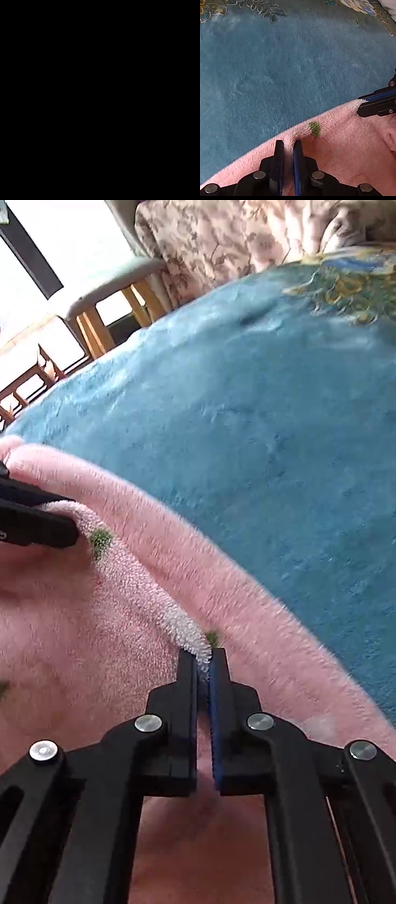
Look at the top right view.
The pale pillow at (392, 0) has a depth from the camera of 46.5 cm.
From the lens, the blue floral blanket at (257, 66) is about 20.1 cm away.
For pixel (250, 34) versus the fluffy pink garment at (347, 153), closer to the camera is the fluffy pink garment at (347, 153).
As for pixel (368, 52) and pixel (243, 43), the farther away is pixel (368, 52).
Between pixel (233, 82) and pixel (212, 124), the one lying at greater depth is pixel (233, 82).
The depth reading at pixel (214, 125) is 15.2 cm.
